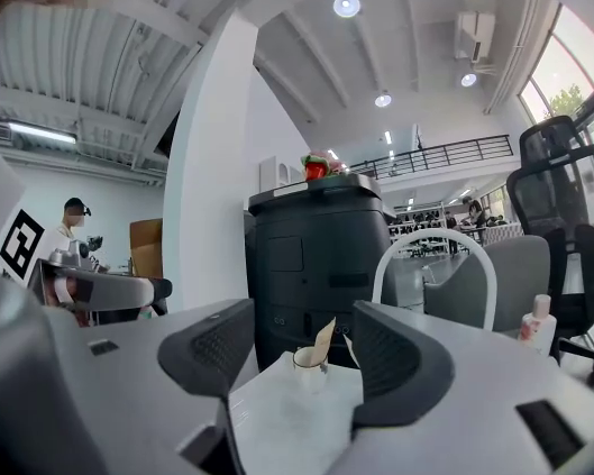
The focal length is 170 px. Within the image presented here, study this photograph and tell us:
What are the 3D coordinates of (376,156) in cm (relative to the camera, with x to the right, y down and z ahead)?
(286.3, -286.2, 528.0)

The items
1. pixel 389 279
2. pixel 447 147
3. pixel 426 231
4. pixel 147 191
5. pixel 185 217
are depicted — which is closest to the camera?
pixel 426 231

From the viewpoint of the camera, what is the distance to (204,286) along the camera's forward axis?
1.596 ft

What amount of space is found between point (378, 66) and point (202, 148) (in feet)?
18.538

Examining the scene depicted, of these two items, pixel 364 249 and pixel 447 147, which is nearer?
pixel 364 249

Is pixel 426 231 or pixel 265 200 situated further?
pixel 265 200

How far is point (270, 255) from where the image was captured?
0.646 meters

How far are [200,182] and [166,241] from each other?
0.784ft

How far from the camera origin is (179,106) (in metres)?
1.354

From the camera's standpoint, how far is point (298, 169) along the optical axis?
8.770ft

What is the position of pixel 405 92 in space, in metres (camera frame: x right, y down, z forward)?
(3.442, -4.503, 3.614)

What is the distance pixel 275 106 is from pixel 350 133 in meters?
3.751

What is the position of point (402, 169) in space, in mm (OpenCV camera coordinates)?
(3448, -2177, 4668)

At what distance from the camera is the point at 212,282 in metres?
0.512

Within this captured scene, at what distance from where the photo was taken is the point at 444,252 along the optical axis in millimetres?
4238

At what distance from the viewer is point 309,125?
566.9 centimetres

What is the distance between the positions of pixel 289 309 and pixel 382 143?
6393 mm

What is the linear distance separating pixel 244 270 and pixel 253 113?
2.387 m

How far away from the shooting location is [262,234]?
0.672 m

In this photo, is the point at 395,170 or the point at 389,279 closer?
the point at 389,279

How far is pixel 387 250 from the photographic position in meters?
0.284

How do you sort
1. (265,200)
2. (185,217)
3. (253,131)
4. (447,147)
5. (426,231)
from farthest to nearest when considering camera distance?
(447,147) > (253,131) > (265,200) > (185,217) > (426,231)

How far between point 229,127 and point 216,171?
0.214m
